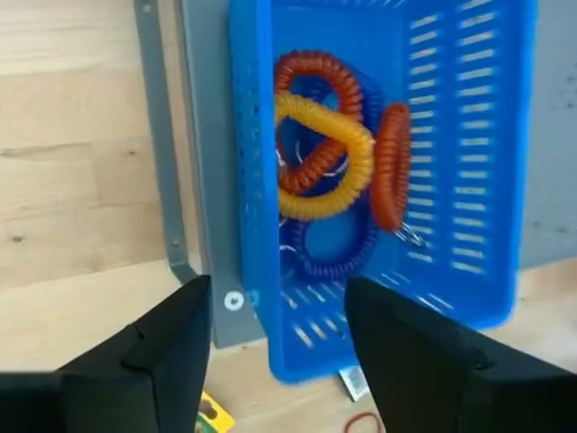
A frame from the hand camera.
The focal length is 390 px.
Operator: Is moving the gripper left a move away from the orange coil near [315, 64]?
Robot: Yes.
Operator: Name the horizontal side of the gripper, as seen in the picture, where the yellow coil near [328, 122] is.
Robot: Right.
